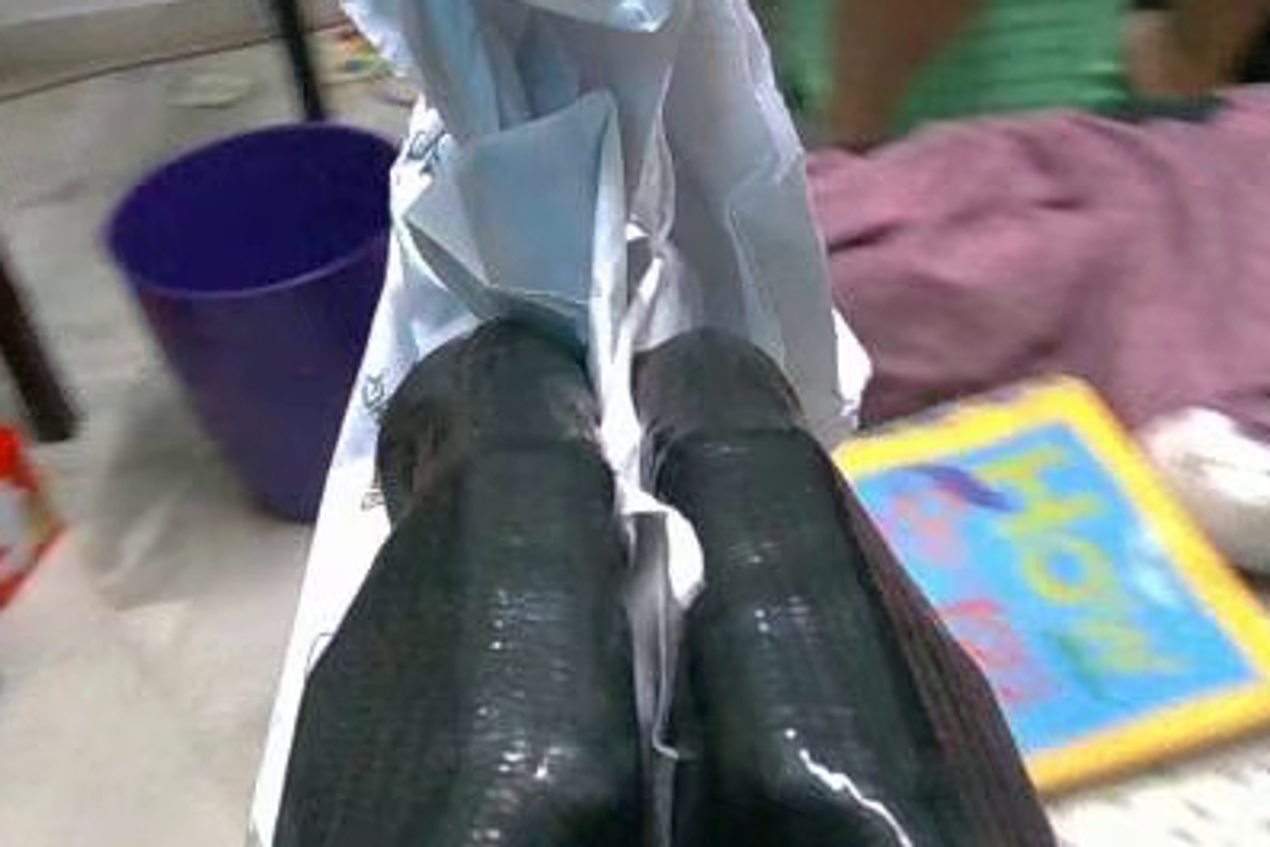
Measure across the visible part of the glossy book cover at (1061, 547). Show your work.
Physical size ≈ 16.7 cm
Opposite edges: (972, 403), (1189, 753)
Apparent size = √((1189 − 972)² + (753 − 403)²) = 412 px
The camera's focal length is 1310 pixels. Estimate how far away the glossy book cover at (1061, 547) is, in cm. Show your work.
Distance from the camera = focal length × physical size / apparent size = 1310 × 16.7 / 412 = 53.1 cm
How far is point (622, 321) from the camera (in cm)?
9.4
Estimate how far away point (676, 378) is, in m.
0.09
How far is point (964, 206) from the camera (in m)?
0.60
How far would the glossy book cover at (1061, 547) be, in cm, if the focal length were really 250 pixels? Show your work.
Distance from the camera = focal length × physical size / apparent size = 250 × 16.7 / 412 = 10.1 cm
